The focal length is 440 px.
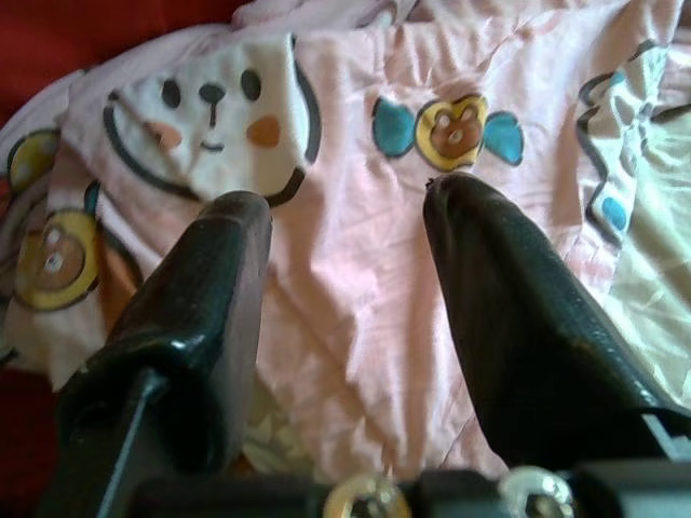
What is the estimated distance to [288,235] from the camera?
0.323 meters

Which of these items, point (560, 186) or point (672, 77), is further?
point (672, 77)

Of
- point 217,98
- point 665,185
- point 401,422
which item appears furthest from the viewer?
point 665,185

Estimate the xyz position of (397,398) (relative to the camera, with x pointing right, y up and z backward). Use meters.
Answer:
(0.039, -0.098, -0.292)

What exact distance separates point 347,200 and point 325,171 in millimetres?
28

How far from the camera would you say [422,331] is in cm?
30.8

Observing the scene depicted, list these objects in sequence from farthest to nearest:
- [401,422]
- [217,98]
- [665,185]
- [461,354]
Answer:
[665,185]
[217,98]
[401,422]
[461,354]

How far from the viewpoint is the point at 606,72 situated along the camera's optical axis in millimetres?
402

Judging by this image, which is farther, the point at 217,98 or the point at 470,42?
the point at 470,42

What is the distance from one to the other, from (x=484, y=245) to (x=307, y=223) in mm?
258

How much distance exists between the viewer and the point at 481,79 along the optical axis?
37.6cm

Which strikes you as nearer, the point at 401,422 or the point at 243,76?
the point at 401,422

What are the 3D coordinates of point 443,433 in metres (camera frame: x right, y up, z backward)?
(0.068, -0.117, -0.280)

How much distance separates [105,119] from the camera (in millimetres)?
333

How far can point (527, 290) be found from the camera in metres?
0.062

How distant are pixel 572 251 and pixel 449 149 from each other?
13.0 cm

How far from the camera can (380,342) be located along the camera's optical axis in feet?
1.005

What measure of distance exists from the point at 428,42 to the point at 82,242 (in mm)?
344

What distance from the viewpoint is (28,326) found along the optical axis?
13.92 inches

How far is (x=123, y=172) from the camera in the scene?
32.5 cm

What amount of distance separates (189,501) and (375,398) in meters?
0.257

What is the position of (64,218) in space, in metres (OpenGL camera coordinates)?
(-0.212, 0.028, -0.329)

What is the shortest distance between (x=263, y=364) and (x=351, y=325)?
0.247ft
